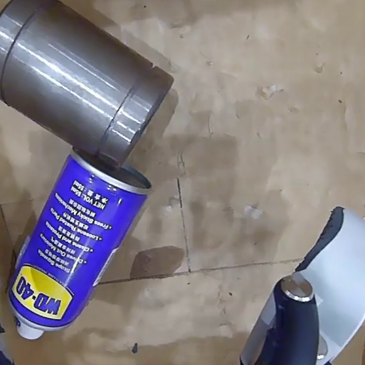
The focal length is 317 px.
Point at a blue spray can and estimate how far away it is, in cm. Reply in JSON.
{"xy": [75, 250], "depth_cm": 14.6}
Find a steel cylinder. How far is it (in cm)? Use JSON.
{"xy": [75, 79], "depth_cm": 12.1}
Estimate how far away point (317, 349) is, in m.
0.07
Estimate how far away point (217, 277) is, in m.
0.20
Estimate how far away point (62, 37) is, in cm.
12.1
